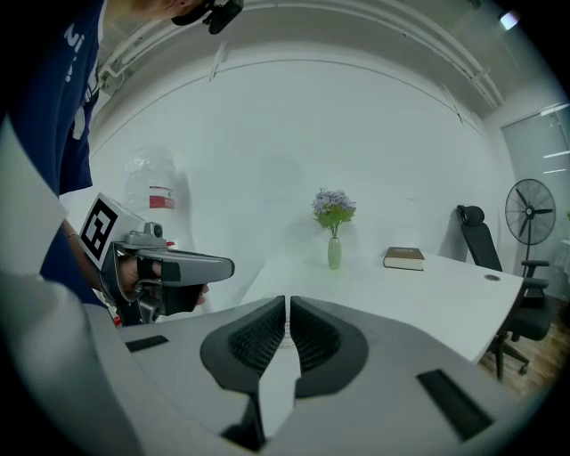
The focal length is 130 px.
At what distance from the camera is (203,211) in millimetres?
667

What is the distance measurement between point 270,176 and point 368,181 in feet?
1.709

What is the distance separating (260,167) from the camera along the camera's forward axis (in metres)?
0.645

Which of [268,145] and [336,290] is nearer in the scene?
[336,290]

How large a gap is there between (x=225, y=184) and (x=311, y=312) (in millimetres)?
727

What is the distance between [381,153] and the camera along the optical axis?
0.631 metres

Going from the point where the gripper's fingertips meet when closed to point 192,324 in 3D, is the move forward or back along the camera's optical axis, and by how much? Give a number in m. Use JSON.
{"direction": "back", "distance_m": 0.055}

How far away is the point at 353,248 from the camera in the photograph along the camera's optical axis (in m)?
0.658

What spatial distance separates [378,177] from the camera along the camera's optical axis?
637 mm

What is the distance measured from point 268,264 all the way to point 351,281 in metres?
0.389

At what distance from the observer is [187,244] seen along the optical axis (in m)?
0.674

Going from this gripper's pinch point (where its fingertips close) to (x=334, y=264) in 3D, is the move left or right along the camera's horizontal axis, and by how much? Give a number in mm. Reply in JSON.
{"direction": "right", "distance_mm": 199}

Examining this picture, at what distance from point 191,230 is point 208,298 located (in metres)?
0.426

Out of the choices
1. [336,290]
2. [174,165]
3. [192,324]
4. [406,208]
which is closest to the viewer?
[192,324]

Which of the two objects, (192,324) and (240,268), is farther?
(240,268)

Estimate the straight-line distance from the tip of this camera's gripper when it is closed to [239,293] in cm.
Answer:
70.9

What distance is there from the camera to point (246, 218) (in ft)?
2.168

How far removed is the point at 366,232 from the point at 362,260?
0.150 metres

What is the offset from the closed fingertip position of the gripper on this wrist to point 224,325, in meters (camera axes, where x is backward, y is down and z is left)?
(0.048, -0.002, 0.026)

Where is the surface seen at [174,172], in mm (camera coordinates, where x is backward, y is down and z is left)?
(-580, -311, 625)

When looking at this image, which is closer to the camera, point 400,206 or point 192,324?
point 192,324

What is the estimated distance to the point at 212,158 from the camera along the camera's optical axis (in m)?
0.649

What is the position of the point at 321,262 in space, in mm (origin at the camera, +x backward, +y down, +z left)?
(-639, 165, -165)

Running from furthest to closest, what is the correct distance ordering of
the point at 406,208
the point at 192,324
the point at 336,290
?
the point at 406,208 → the point at 336,290 → the point at 192,324

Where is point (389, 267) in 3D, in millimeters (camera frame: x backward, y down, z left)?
(-476, 165, -431)

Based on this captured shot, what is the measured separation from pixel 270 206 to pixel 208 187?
364mm

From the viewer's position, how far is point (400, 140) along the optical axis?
24.53 inches
